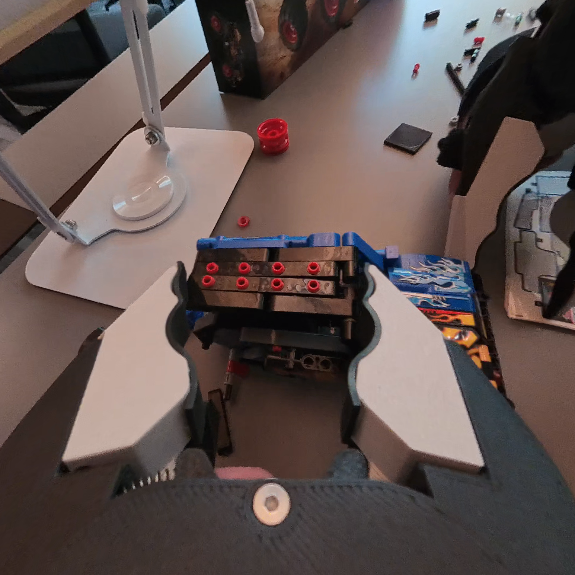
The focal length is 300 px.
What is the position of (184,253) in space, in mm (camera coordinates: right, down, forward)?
(-91, -29, 258)

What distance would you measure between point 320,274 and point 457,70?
0.356 meters

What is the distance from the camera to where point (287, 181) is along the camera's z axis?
0.291 m

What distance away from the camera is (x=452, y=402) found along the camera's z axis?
0.071m

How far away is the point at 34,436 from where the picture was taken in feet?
0.196

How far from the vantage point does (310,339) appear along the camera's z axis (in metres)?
0.135

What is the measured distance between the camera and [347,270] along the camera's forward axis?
0.130 meters

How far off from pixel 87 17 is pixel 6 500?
1100 mm

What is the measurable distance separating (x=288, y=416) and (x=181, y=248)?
0.547 feet

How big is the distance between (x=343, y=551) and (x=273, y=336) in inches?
3.88

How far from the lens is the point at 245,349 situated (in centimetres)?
16.0

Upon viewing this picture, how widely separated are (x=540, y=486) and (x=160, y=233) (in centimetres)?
28.5

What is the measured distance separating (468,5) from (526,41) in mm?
376

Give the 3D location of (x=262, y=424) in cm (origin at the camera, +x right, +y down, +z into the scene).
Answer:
(-1.6, 8.7, 18.6)

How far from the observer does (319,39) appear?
15.66 inches

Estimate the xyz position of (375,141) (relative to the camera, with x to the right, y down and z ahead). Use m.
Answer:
(0.086, -0.143, 0.305)

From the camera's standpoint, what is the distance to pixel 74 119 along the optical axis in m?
0.400

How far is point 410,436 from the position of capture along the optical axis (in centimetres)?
6.3
